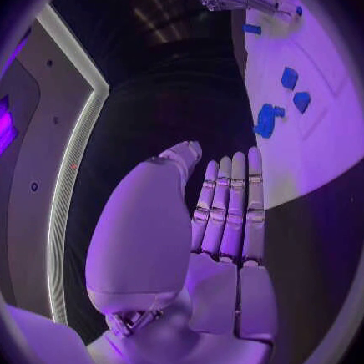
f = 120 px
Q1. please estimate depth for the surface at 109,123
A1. The camera is 1.052 m from the surface at 109,123.

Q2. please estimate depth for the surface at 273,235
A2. The camera is 0.169 m from the surface at 273,235.

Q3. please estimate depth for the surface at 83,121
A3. The camera is 1.028 m from the surface at 83,121.

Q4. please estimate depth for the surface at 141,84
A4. The camera is 1.091 m from the surface at 141,84.

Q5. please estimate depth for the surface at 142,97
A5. The camera is 1.015 m from the surface at 142,97.

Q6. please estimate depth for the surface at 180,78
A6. The camera is 0.957 m from the surface at 180,78.

